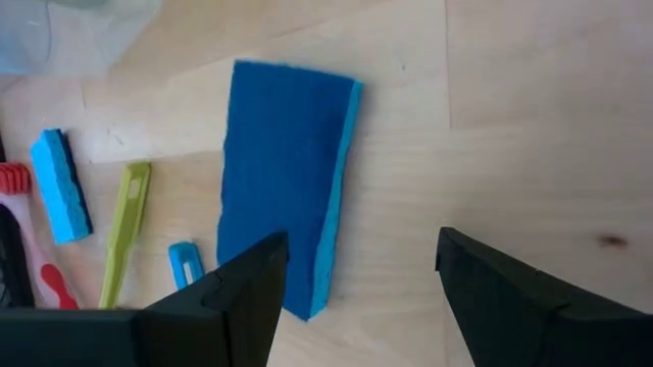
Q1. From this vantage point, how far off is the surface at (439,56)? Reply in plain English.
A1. Seen from the camera, the surface at (439,56) lies at a depth of 10.7 cm.

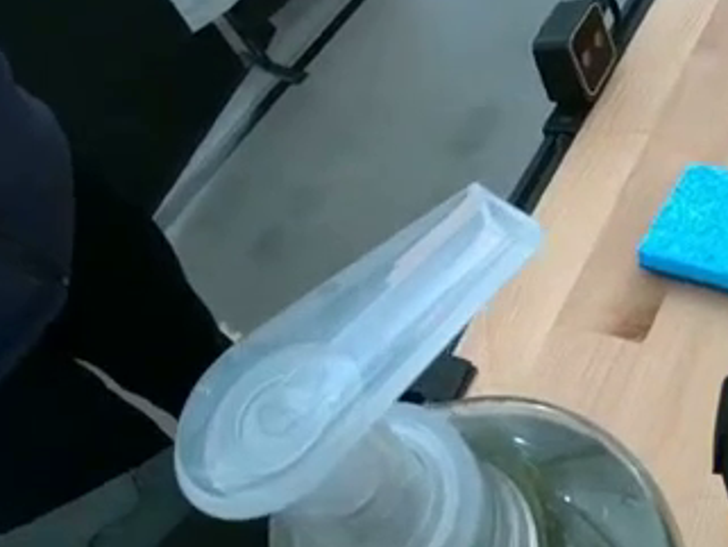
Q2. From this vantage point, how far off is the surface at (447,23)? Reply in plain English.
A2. Seen from the camera, the surface at (447,23) lies at a depth of 216.0 cm.

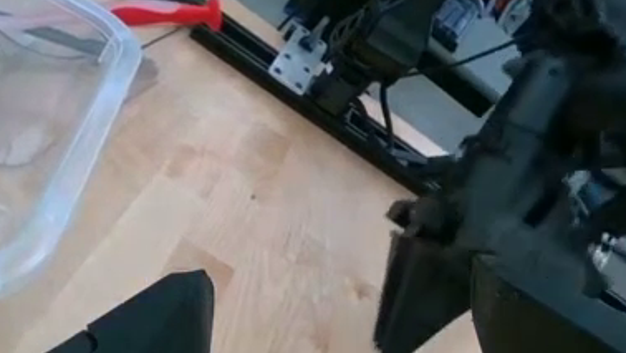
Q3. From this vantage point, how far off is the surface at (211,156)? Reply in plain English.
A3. Seen from the camera, the surface at (211,156) lies at a depth of 49.5 cm.

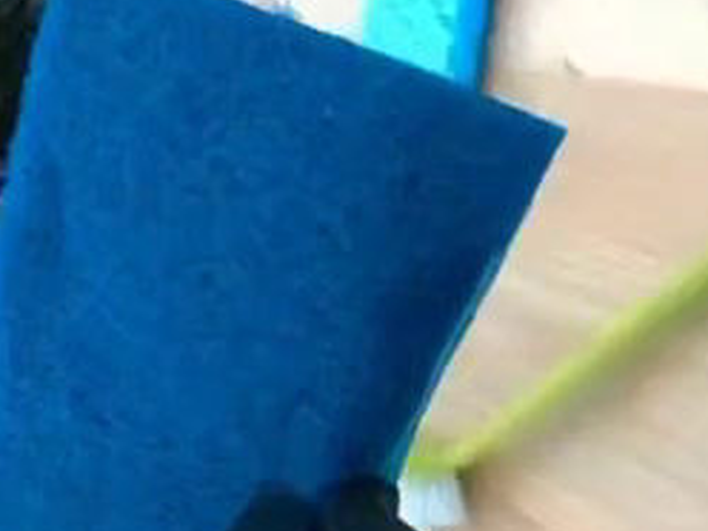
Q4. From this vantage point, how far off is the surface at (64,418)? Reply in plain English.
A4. Seen from the camera, the surface at (64,418) lies at a depth of 11.3 cm.

